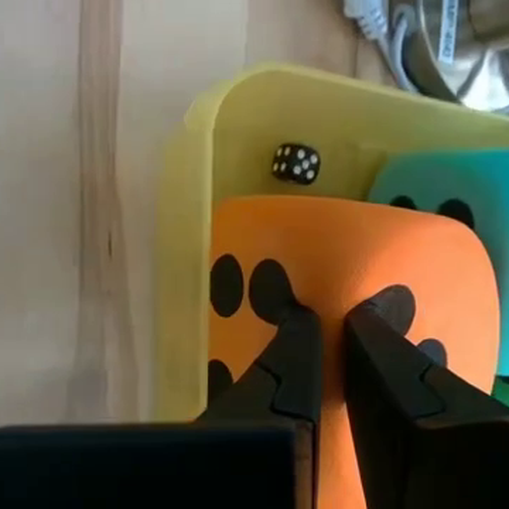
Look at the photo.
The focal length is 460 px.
Toward the small black die @ (296, 160), how far does the yellow bin @ (365, 122) need to go in each camera direction: left/right, up/down, forward/back?
Answer: left: 1.0 in, down: 0.5 in, forward: 0.1 in
Does the small black die have a width below 1.5 in? (Y/N)
Answer: Y
